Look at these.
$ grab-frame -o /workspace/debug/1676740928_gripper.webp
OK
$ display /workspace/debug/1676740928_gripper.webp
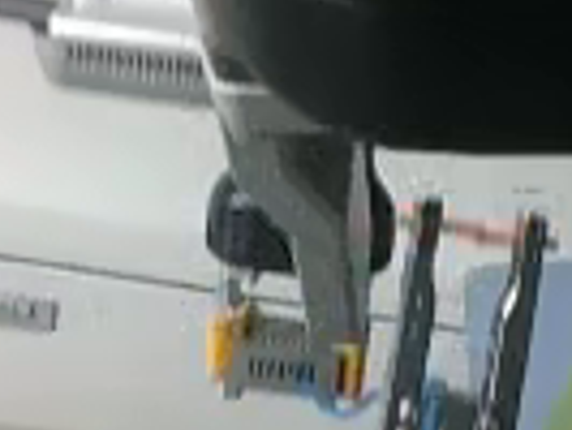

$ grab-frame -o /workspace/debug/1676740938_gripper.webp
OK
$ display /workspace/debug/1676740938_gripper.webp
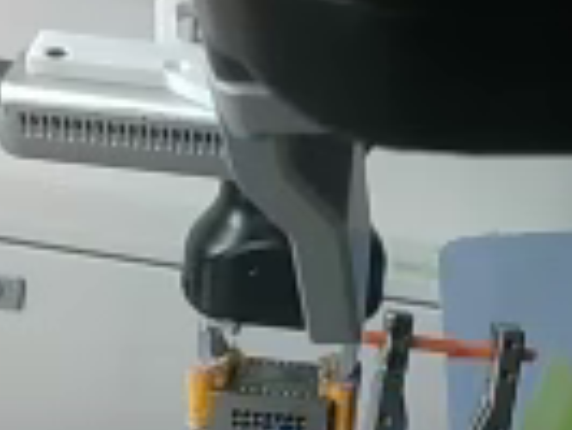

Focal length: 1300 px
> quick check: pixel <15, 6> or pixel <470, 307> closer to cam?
pixel <470, 307>
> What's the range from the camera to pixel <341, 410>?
49.2 cm
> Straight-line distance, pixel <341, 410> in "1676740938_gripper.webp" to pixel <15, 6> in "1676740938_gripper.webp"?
96.1 cm
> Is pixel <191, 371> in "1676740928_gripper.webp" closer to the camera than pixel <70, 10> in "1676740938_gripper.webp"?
yes
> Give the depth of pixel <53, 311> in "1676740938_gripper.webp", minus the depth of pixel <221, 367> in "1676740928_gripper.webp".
60.5 cm
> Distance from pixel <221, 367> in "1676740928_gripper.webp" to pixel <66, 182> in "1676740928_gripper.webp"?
90.6 cm
